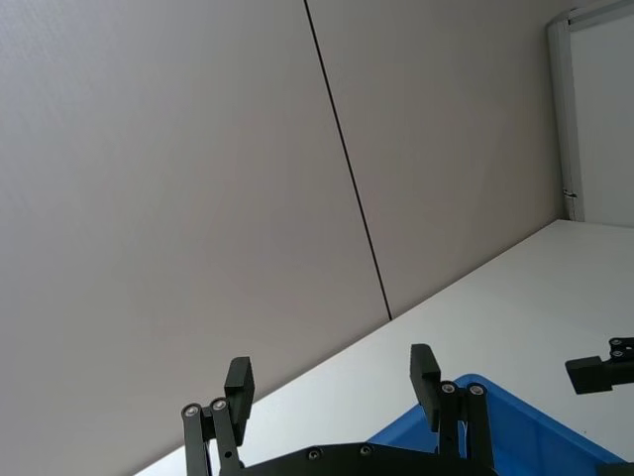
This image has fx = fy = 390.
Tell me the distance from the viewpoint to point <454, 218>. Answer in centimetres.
64 cm.
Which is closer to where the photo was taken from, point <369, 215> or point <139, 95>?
Point <139, 95>.
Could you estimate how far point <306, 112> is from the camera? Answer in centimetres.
50 cm.
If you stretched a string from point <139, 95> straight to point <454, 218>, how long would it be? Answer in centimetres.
49 cm.
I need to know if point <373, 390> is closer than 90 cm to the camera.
Yes.
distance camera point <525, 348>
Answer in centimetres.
47 cm.
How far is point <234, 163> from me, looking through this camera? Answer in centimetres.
46 cm.
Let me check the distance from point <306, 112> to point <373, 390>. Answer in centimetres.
36 cm.
